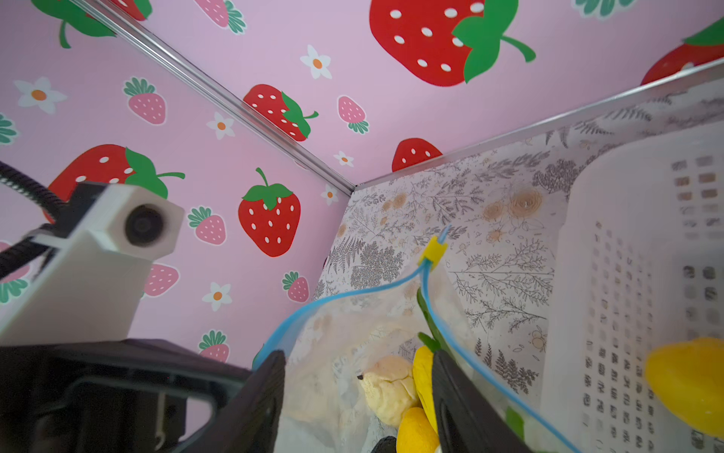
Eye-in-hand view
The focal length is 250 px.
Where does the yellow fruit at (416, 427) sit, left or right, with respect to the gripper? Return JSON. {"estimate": "right"}
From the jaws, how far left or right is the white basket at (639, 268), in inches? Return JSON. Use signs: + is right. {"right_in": 9.1}
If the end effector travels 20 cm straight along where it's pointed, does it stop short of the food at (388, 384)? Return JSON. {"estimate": false}
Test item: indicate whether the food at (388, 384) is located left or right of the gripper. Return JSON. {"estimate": "right"}
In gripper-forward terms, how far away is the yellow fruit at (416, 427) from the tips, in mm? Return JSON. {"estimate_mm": 80}
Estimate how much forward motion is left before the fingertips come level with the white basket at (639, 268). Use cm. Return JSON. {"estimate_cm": 10.4}
